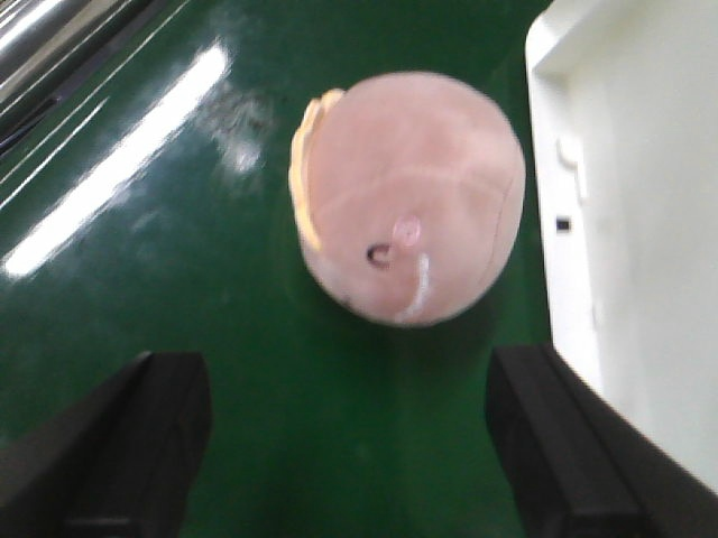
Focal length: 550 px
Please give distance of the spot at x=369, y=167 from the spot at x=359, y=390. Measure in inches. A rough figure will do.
around 4 in
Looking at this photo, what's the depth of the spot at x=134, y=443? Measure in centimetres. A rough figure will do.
around 8 cm
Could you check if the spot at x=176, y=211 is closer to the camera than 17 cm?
no
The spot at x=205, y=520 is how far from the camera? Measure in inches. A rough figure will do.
around 9 in
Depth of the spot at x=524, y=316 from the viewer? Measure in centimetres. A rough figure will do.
around 25 cm
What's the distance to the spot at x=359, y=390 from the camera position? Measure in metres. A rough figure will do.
around 0.24 m
